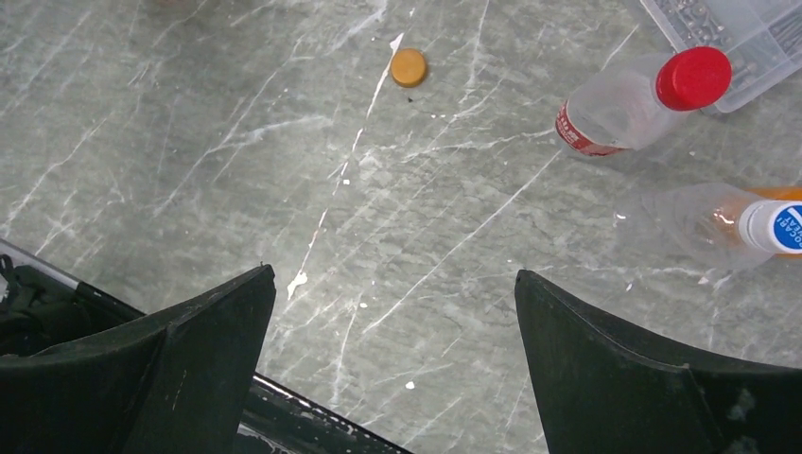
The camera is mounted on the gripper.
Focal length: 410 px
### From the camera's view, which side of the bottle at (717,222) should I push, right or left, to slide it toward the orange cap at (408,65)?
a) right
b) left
a

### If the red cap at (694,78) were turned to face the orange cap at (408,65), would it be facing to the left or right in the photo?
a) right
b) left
b

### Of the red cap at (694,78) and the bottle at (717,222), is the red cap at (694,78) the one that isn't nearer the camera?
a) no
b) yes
a

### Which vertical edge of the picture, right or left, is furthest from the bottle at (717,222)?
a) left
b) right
a

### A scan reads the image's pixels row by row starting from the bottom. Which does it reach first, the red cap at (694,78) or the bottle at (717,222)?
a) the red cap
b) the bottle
b

